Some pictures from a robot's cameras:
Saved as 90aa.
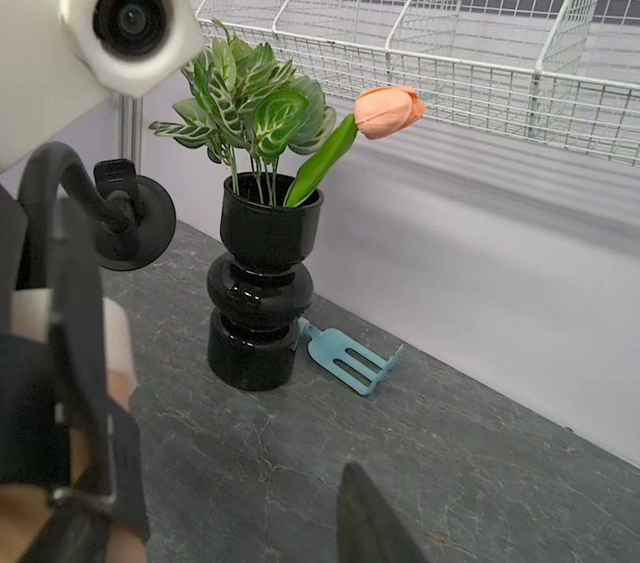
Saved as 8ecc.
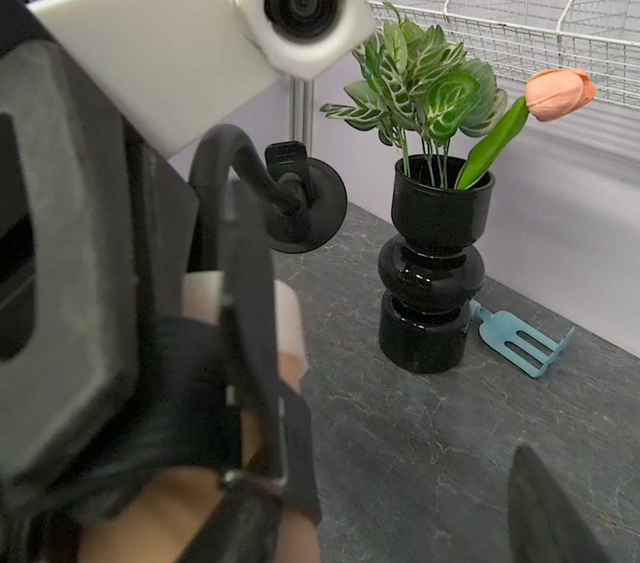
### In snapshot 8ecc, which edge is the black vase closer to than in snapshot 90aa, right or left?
right

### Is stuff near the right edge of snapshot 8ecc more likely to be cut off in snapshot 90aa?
no

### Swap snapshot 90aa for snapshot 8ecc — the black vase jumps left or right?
right

